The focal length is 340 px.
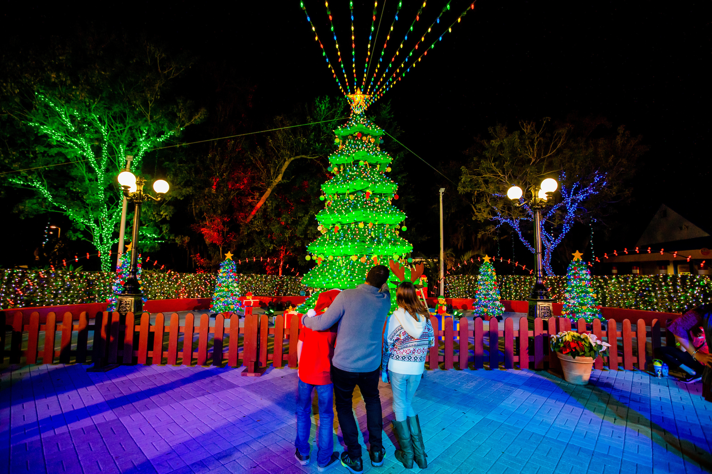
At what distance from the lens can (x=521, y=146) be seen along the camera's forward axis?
20.2m

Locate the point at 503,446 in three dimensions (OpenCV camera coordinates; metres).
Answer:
(1.56, 2.20, 3.55)

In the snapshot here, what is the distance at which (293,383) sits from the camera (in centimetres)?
554

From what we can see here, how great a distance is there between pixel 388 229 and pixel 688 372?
22.7 ft

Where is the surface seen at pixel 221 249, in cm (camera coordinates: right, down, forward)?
(-807, 77, 2027)

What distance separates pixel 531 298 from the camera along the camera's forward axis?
7.11 m

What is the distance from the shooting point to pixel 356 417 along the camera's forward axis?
14.0ft

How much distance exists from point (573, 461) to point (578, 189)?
851 inches

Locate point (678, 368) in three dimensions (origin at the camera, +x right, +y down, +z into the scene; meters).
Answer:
(5.84, 2.38, 6.13)

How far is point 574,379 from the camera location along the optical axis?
5.64m

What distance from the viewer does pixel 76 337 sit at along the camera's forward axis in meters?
8.72

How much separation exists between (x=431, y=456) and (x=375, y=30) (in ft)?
27.4

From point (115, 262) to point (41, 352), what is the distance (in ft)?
48.7

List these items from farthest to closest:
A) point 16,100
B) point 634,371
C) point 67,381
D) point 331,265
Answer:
point 16,100 → point 331,265 → point 634,371 → point 67,381

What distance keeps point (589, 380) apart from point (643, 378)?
1073 mm

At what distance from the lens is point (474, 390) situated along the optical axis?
17.5ft

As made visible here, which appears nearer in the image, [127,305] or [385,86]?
[127,305]

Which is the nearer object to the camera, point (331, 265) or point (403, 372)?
point (403, 372)

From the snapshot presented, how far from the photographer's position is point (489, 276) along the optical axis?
44.3 feet

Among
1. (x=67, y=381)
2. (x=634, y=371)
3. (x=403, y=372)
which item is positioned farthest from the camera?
(x=634, y=371)

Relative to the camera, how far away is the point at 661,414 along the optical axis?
441 centimetres

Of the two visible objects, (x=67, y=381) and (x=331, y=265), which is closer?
(x=67, y=381)

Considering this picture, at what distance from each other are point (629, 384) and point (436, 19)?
7.20m
